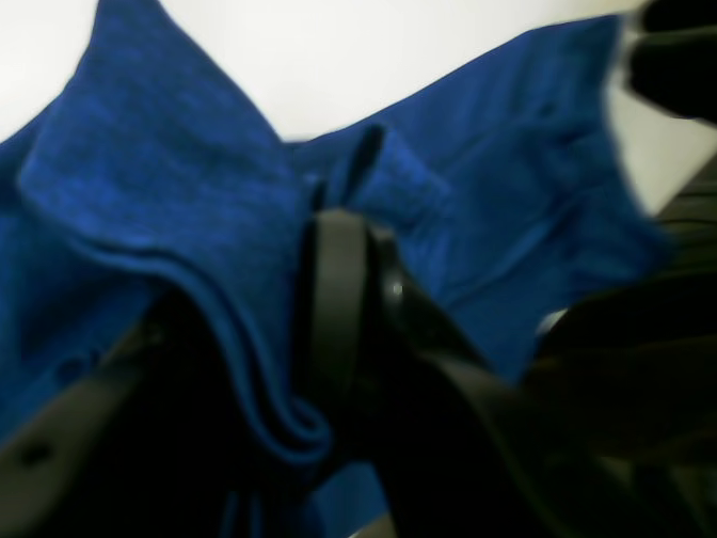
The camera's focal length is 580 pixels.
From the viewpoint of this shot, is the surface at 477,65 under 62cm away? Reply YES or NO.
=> YES
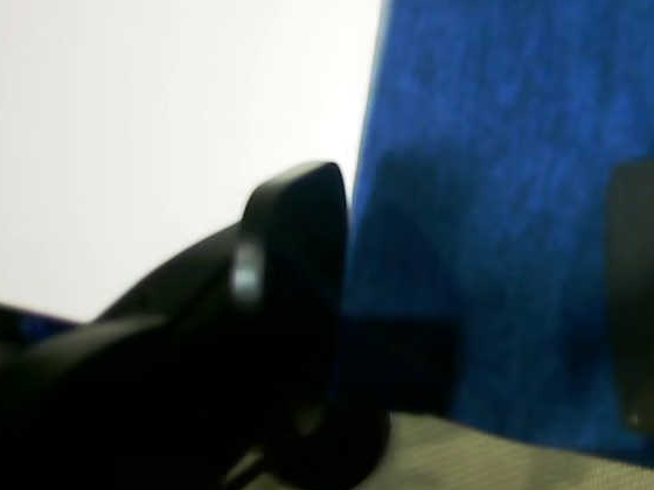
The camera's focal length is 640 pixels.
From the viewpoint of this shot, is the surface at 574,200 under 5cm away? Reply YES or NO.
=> NO
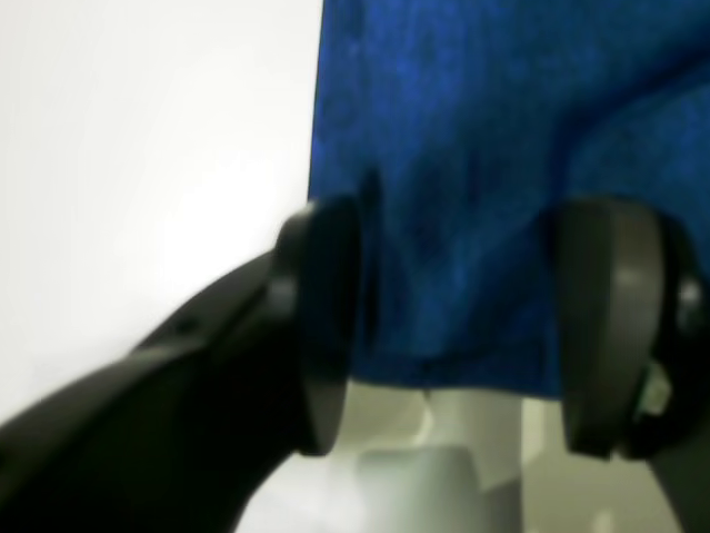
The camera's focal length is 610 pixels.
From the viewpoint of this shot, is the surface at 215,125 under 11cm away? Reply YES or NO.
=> NO
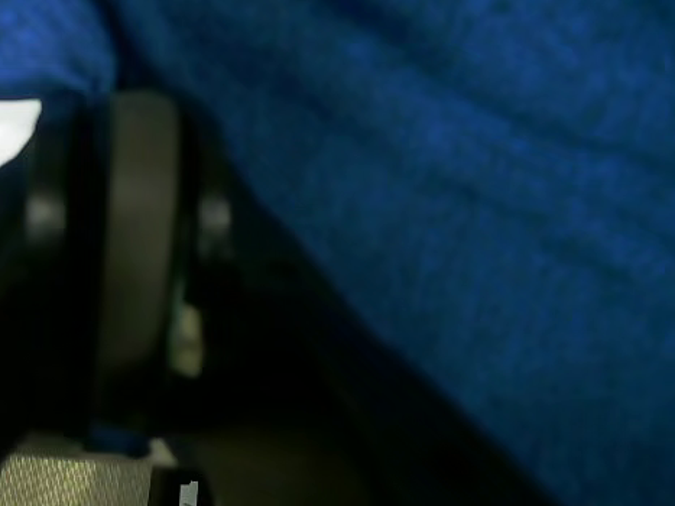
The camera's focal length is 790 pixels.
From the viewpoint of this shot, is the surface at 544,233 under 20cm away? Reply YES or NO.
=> YES
